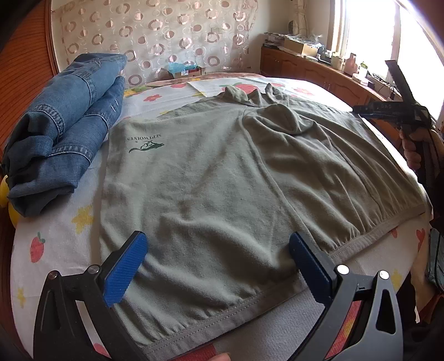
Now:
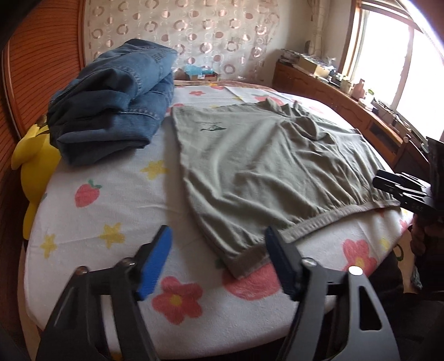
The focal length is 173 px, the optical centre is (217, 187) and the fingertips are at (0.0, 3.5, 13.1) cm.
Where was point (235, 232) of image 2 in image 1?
[143, 318]
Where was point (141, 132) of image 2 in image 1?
[63, 178]
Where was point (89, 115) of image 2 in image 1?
[24, 166]
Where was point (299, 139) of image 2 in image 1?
[272, 138]
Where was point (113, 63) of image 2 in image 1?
[35, 102]
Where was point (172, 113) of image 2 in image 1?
[109, 135]
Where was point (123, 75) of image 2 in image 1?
[37, 116]
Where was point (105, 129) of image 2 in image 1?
[35, 180]
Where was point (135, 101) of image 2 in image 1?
[62, 137]
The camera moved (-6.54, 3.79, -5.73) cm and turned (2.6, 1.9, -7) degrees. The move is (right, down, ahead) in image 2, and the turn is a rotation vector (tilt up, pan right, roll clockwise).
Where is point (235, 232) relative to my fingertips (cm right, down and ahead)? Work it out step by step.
In image 1: (143, 318)
Lens distortion: too large to triangulate
Depth: about 12.4 cm
Right of the camera = (x - centre x) * depth / focal length = (235 - 217) * 12.4 / 173 = 1.3 cm
Down from the camera = (y - centre y) * depth / focal length = (232 - 187) * 12.4 / 173 = 3.2 cm
Offset = (right, down, depth) - fingertips = (1.3, 3.2, 12.4) - (0.0, 3.5, 13.1) = (1.3, -0.3, -0.7) cm
Would closing now pinch that exact spot? yes
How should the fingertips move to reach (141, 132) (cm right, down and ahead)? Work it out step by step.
In image 1: (63, 178)
Lens distortion: too large to triangulate
Depth: about 16.7 cm
Right of the camera: about -8.2 cm
Down from the camera: about -5.9 cm
Offset = (right, down, depth) - fingertips = (-8.2, -5.9, 16.7) - (0.0, 3.5, 13.1) = (-8.2, -9.4, 3.6) cm
Would closing now pinch that exact spot? no
